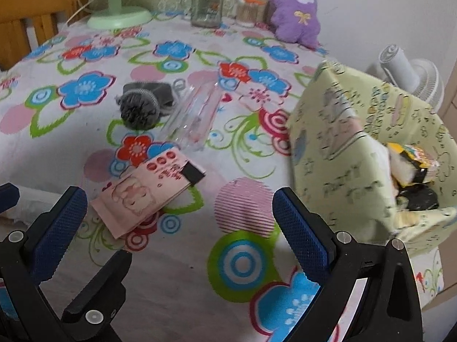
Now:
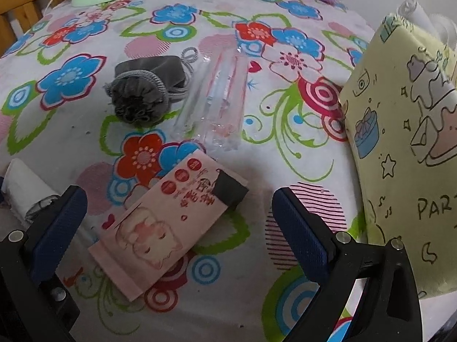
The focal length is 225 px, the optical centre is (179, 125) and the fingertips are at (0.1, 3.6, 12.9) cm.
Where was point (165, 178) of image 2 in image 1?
[150, 161]
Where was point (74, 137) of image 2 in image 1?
[87, 131]
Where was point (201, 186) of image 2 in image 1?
[173, 168]
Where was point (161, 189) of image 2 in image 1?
[147, 167]
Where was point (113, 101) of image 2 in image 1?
[121, 108]
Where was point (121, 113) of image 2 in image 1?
[126, 117]
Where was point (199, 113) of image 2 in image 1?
[177, 124]
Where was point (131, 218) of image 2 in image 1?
[124, 183]
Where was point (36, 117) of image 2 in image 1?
[56, 113]
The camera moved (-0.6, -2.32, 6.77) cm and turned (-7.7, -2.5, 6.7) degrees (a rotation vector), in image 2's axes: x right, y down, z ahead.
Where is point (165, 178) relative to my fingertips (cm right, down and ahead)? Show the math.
Match in image 1: (150, 161)
Lens distortion: small
Without the rotation = (150, 161) rotated by (7.7, 2.5, -6.7) degrees = (163, 133)
Disparity in y = 133 - 178 = -45 px
Pixels from centre = 133 - 125 = 8 px
Depth = (focal length × move down - pixels from centre × move ahead) / disparity = (225 × (-2.32) - 8 × 6.77) / (-45) = (-522 - 54.16) / (-45) = -576.16 / (-45) = 12.8 cm
Right of the camera = (x - centre x) × depth / focal length = (165 - 179) × 12.8 / 225 = -0.8 cm
Down from the camera = (y - centre y) × depth / focal length = (178 - 125) × 12.8 / 225 = 3.0 cm
Offset = (right, down, depth) - fingertips = (-0.8, 3.0, 12.8) - (0.1, 3.6, 12.9) = (-0.9, -0.6, -0.1) cm
Would the fingertips close on that exact spot? yes
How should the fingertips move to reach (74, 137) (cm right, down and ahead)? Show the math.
Match in image 1: (87, 131)
Lens distortion: small
Without the rotation = (87, 131) rotated by (7.7, 2.5, -6.7) degrees = (98, 111)
Disparity in y = 111 - 137 = -26 px
Pixels from centre = 111 - 125 = -14 px
Depth = (focal length × move down - pixels from centre × move ahead) / disparity = (225 × (-2.32) - (-14) × 6.77) / (-26) = (-522 - (-94.78)) / (-26) = -427.22 / (-26) = 16.4 cm
Right of the camera ≈ -8.3 cm
Down from the camera ≈ 0.9 cm
Offset = (right, down, depth) - fingertips = (-8.3, 0.9, 16.4) - (0.1, 3.6, 12.9) = (-8.4, -2.7, 3.5) cm
Would the fingertips close on that exact spot? no
